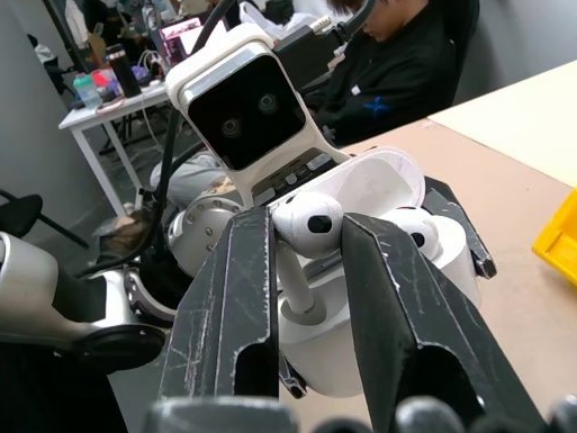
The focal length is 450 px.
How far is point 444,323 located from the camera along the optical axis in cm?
6.4

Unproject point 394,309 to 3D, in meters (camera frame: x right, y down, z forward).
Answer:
(0.015, 0.014, 0.066)

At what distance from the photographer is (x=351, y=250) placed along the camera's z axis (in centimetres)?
9.4

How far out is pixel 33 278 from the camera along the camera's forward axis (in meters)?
0.299

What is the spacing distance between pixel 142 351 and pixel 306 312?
261mm

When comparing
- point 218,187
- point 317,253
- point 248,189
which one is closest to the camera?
point 317,253

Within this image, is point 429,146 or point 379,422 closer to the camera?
point 379,422

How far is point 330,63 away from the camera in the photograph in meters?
0.189

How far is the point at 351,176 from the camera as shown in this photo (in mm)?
114

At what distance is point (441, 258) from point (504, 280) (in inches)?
12.04

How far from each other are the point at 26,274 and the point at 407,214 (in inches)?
11.09

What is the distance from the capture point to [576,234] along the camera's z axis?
1.174 feet

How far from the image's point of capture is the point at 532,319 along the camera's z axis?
13.35 inches

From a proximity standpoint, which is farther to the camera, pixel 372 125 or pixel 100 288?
pixel 372 125

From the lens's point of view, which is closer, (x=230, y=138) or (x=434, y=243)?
(x=434, y=243)

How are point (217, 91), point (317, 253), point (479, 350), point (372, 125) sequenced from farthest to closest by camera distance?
point (372, 125) > point (217, 91) > point (317, 253) > point (479, 350)

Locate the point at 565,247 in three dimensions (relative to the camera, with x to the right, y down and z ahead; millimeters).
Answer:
(209, 24, 337)

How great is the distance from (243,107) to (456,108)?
67.1cm

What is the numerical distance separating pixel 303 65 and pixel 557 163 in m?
0.455

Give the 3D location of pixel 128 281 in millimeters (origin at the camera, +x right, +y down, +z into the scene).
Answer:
(-119, 48, 327)

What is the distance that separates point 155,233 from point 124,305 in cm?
7.1

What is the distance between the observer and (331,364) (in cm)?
12.4

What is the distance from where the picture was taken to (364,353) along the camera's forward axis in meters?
0.081
